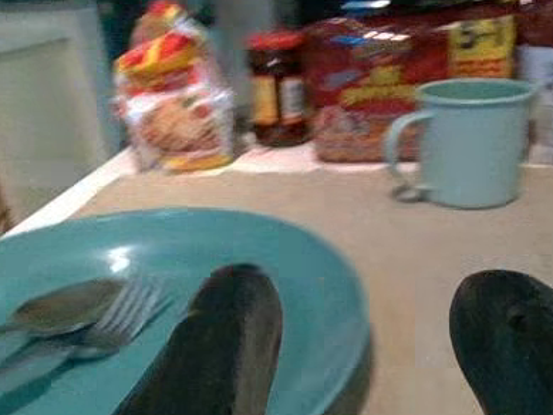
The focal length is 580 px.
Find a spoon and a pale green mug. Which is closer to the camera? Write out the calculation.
Spoon: at (66, 310), depth ≈ 28.0 cm
Pale green mug: at (474, 120), depth ≈ 37.8 cm
Comparison: 28.0 < 37.8
Closer to the camera: spoon
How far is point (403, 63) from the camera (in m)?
0.471
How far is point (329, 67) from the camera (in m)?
0.482
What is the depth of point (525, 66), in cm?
46.0
